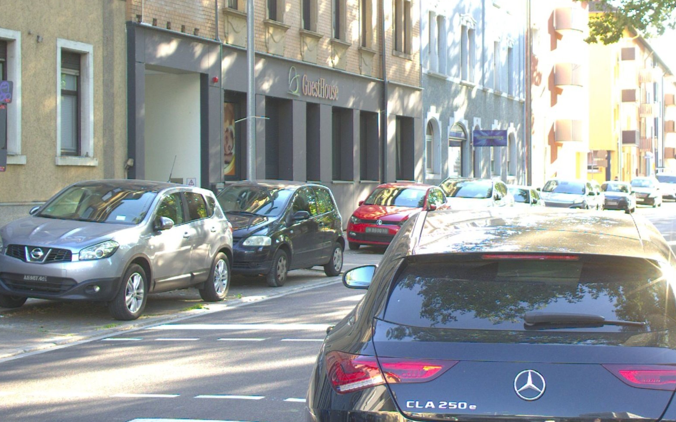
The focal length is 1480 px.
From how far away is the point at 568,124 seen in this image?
73108mm

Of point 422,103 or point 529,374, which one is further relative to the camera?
point 422,103

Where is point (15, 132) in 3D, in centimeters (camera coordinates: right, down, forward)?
(-478, -115, 2195)

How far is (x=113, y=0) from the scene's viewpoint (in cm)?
2644

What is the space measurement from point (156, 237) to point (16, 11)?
7300 millimetres

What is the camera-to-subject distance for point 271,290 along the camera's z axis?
843 inches

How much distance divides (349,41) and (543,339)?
34354 millimetres

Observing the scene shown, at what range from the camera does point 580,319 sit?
205 inches

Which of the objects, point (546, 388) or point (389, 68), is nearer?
point (546, 388)

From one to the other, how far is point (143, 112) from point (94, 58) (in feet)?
5.90

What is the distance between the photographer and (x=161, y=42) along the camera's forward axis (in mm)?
27868

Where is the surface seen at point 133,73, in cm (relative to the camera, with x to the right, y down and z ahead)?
(-375, -251, 2721)

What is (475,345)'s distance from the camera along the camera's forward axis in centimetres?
530

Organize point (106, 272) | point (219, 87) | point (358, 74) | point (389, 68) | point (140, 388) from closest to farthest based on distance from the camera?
point (140, 388), point (106, 272), point (219, 87), point (358, 74), point (389, 68)

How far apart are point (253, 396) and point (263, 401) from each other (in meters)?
0.23

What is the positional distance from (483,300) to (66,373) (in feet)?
26.3

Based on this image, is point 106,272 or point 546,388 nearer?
point 546,388

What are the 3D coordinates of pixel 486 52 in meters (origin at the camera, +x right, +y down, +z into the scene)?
(5.58, -5.92, 55.65)

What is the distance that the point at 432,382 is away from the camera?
517cm

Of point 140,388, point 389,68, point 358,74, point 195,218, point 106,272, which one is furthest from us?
point 389,68

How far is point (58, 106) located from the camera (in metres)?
24.6

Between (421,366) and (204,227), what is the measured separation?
45.2 ft

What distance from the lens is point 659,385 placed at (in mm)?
5120
